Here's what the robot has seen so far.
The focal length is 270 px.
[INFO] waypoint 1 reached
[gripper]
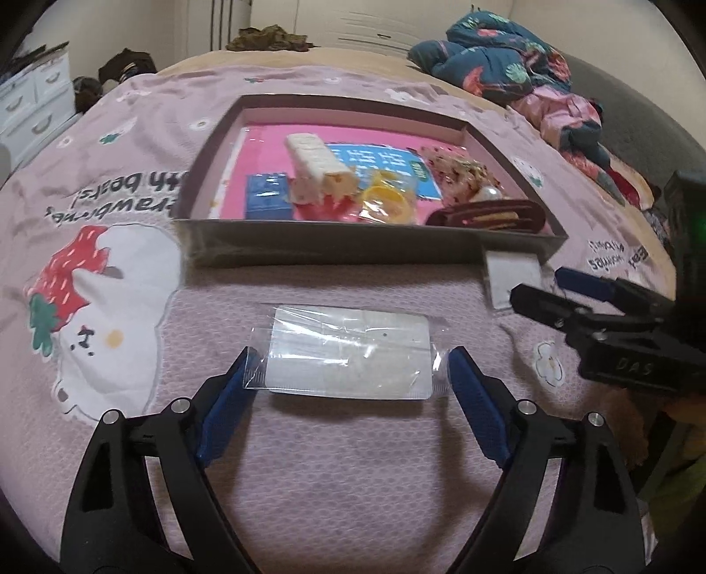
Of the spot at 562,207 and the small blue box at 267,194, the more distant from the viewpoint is the spot at 562,207.
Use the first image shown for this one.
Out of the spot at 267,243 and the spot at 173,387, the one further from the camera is the spot at 267,243.
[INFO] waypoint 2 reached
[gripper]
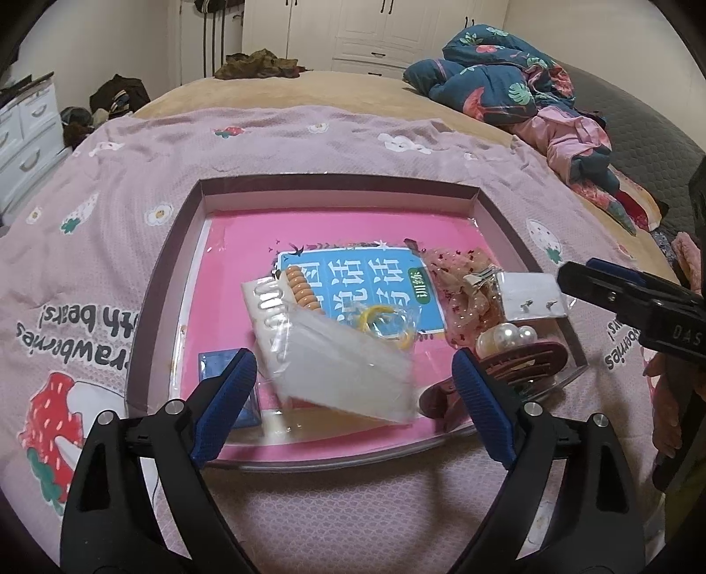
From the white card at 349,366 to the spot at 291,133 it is 0.375 m.
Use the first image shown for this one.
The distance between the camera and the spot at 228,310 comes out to 0.131 m.
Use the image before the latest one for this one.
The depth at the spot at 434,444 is 0.106 m.
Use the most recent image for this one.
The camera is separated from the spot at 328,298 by 0.193 m.
